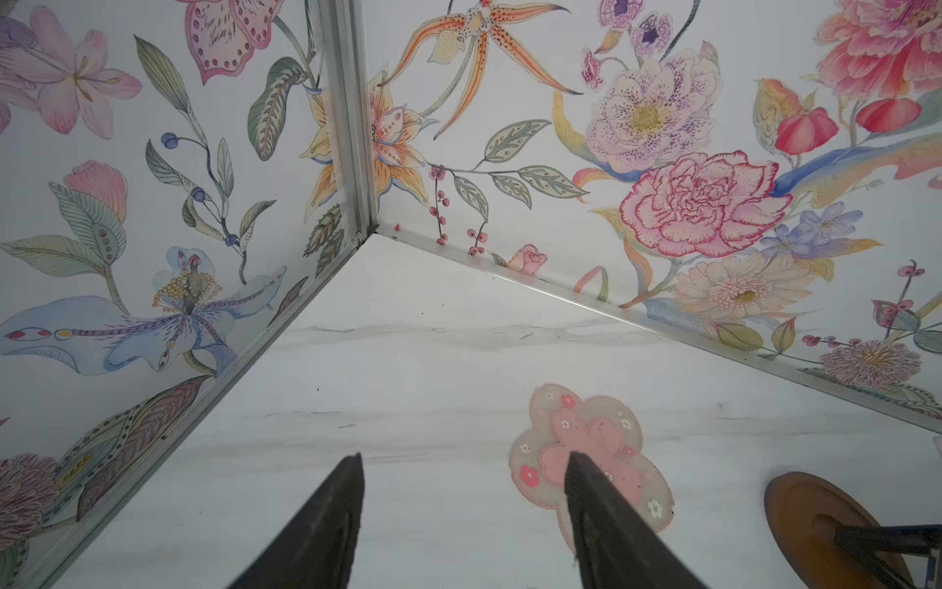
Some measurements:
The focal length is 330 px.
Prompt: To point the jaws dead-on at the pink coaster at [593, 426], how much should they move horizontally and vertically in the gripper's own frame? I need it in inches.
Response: right: 5.3 inches, down: 7.6 inches

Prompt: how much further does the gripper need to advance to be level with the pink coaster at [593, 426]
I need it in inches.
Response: 7.4 inches

